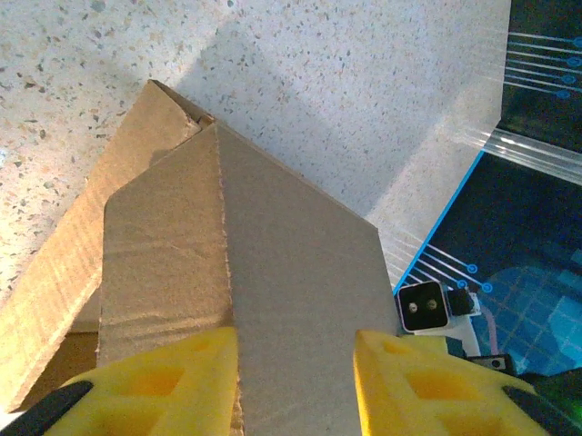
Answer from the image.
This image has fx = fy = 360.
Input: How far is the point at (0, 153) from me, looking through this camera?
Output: 133 millimetres.
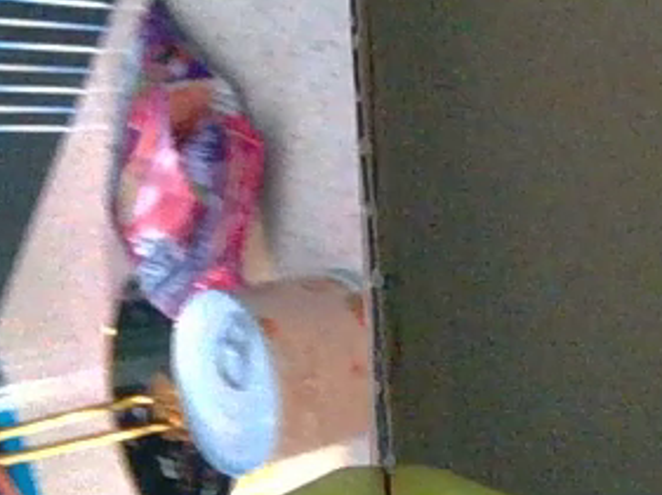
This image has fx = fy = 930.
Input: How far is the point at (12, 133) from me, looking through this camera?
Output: 619 millimetres.
